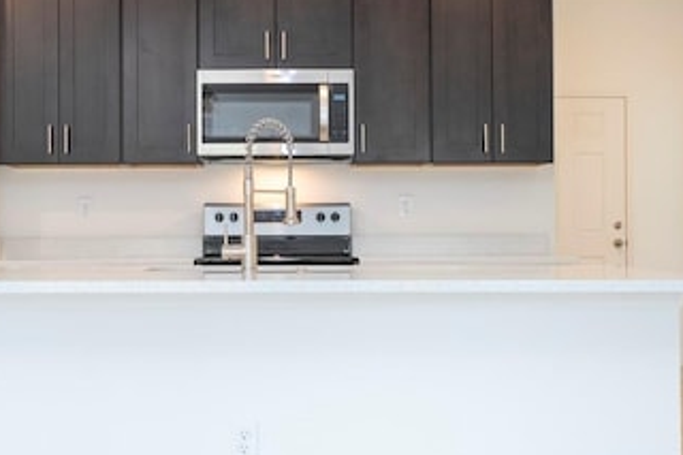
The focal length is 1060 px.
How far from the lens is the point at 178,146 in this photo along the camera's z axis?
475 centimetres

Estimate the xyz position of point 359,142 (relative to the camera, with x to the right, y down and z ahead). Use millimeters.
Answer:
(81, -388, 4799)

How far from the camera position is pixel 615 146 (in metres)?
7.32

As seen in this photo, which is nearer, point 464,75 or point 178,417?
point 178,417

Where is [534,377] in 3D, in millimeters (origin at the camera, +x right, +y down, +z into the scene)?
(489, 379, 2726)

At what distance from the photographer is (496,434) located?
2.72m

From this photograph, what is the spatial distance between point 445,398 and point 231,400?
543 millimetres

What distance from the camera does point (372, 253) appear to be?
5100 millimetres

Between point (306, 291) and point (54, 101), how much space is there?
8.72 feet

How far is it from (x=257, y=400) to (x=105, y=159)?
235 cm

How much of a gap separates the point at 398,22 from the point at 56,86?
158 centimetres

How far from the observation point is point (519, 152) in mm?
4854

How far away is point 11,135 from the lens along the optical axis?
184 inches

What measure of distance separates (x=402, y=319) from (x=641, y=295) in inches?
23.7

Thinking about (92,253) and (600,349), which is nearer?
(600,349)

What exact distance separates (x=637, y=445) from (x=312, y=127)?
2.41m

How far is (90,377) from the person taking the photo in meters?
2.66

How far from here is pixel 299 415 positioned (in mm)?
2693

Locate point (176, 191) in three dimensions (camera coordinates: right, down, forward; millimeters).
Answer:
(-804, -176, 5092)

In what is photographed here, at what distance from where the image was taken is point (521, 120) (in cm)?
485

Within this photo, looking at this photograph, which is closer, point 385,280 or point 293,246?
point 385,280
